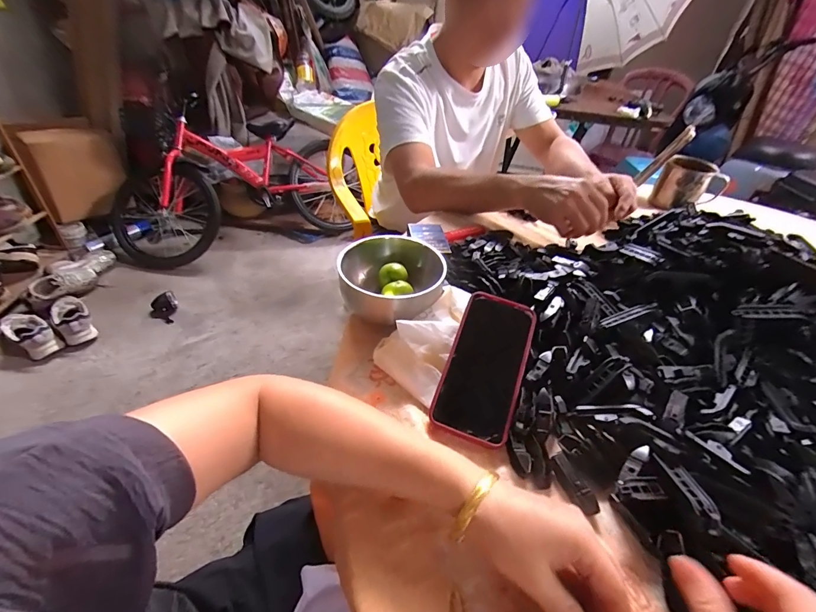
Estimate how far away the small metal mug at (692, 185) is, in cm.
76.6
